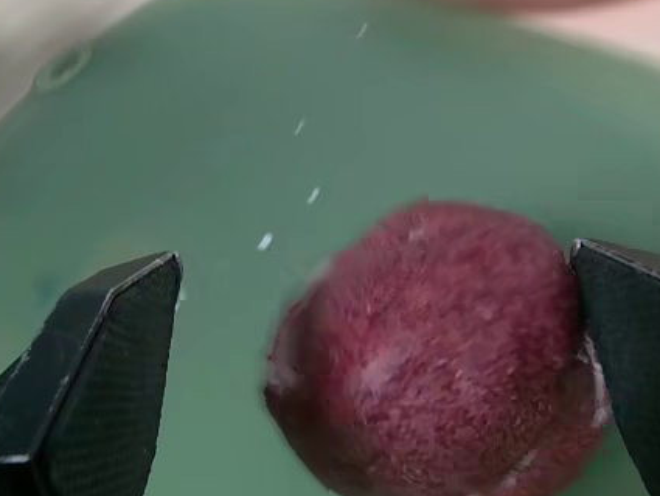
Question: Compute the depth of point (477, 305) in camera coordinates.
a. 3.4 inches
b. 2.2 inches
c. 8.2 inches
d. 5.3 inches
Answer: a

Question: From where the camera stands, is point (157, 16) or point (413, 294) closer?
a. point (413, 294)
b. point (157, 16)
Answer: a

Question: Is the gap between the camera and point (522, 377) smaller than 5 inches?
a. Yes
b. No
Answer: a

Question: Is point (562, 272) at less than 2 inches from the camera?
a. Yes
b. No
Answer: b

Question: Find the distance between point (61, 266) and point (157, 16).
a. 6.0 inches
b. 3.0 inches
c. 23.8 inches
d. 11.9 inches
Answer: a

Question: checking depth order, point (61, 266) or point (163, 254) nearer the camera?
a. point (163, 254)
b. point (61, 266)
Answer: a

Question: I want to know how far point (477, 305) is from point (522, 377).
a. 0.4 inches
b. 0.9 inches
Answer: a

